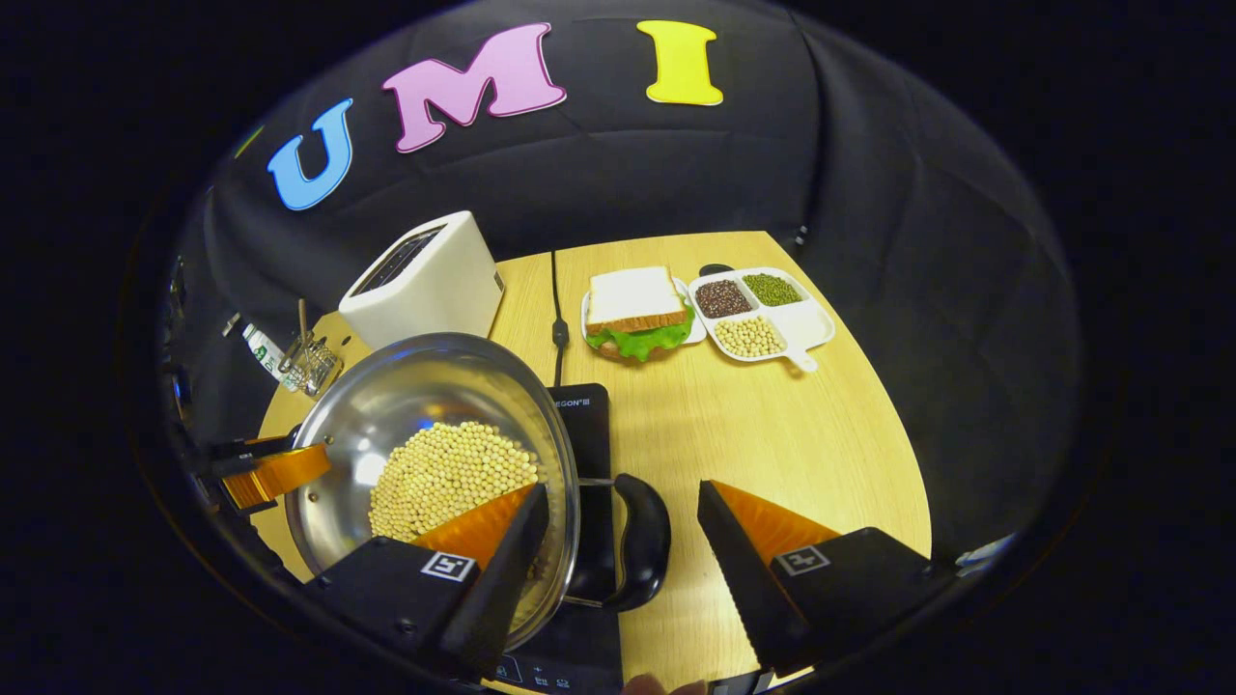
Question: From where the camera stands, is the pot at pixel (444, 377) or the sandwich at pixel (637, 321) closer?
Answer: the pot

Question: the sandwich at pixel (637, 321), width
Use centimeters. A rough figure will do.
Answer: approximately 12 centimeters

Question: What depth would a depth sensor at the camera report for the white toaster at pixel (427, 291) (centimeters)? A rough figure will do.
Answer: approximately 28 centimeters

